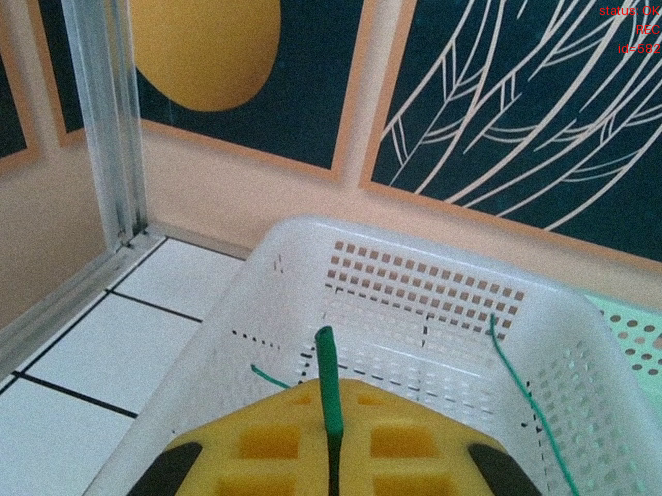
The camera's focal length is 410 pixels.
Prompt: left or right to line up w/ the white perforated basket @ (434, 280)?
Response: right

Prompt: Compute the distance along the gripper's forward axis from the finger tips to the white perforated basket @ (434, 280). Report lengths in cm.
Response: 23.4 cm

